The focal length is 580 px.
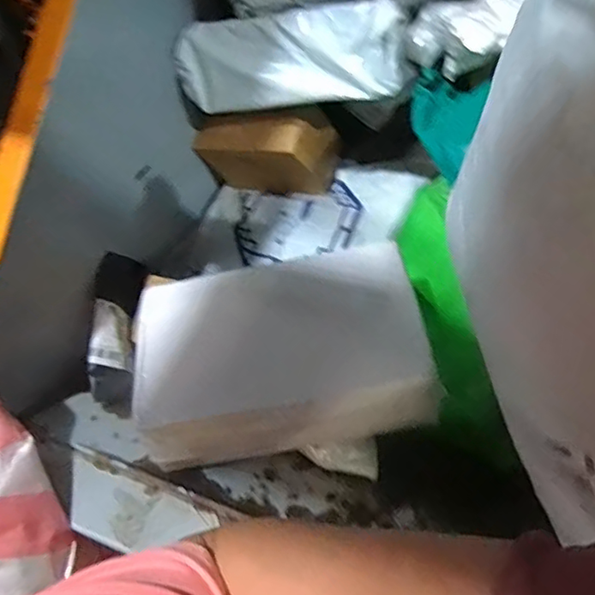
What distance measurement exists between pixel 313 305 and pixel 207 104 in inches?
12.94

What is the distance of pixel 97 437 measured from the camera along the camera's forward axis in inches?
24.64

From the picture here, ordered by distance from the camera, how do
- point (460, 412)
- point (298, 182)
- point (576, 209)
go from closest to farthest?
1. point (576, 209)
2. point (460, 412)
3. point (298, 182)

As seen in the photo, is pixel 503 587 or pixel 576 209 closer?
pixel 503 587

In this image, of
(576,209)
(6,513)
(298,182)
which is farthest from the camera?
(298,182)

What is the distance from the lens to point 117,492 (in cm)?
57.0

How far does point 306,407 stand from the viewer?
517 mm

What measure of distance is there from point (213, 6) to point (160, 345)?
1.463ft

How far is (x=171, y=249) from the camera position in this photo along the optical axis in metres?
0.82

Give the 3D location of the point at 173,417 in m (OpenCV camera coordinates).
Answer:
(-0.110, 0.106, 0.526)

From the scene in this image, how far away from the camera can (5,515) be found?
0.51 meters

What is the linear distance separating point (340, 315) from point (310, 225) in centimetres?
25.7

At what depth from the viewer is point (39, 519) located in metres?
0.53

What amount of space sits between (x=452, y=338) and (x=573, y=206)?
1.287 ft

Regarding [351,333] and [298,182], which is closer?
[351,333]

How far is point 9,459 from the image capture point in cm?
53.9

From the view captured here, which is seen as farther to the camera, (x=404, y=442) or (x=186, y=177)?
(x=186, y=177)

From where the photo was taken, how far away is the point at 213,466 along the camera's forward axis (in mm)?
587

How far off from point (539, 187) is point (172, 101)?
0.56 m

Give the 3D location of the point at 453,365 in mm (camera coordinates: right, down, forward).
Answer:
(163, 69, 606)

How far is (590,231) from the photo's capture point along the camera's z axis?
9.62 inches

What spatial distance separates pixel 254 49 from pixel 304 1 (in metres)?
0.08

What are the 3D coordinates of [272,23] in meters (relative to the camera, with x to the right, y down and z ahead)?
(-0.028, -0.312, 0.640)
